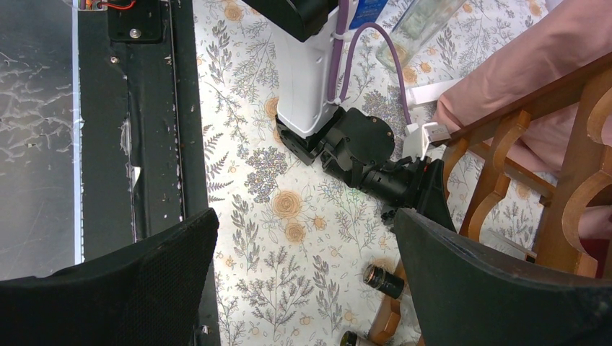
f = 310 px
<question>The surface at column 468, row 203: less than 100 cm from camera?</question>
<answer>Yes</answer>
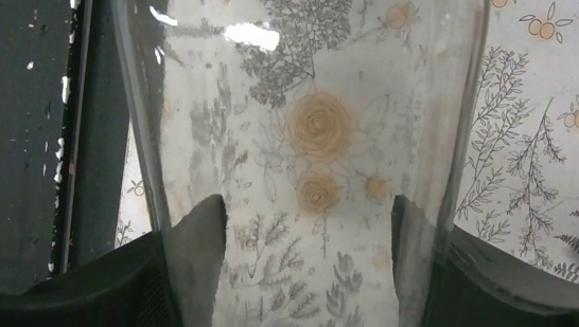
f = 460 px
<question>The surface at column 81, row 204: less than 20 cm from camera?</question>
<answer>No</answer>
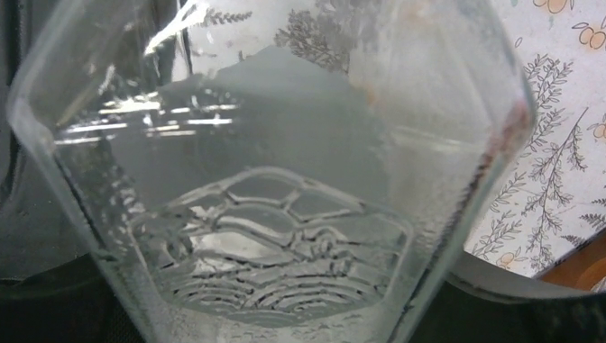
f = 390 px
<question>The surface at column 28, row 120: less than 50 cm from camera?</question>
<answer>Yes</answer>
